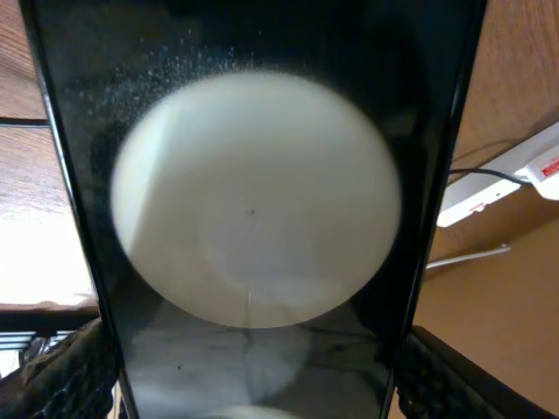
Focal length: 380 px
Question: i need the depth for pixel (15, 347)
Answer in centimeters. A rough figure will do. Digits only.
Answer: 39

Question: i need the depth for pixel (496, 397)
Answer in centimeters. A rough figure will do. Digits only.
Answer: 6

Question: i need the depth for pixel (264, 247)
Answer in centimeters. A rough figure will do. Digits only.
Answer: 7

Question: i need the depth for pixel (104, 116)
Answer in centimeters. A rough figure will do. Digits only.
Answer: 6

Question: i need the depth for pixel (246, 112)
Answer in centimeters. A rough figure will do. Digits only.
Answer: 6

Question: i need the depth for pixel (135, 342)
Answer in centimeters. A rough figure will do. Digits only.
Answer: 9

